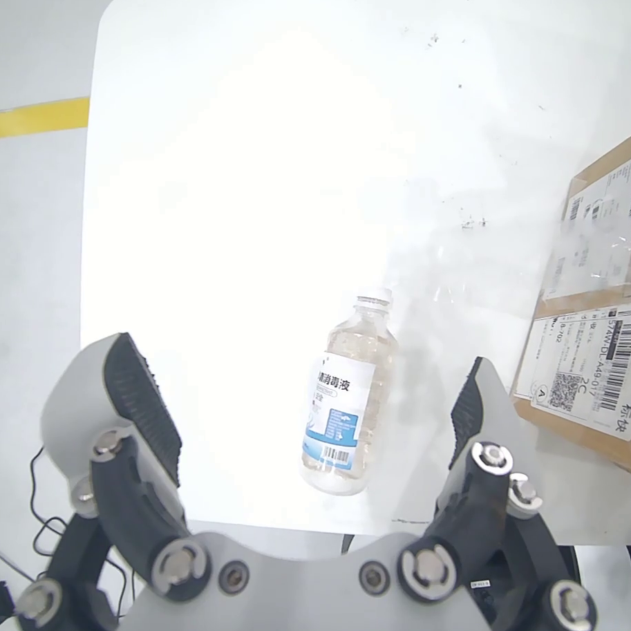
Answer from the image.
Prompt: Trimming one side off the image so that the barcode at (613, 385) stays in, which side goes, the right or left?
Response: left

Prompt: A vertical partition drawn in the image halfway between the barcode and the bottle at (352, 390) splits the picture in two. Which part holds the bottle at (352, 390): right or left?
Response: left

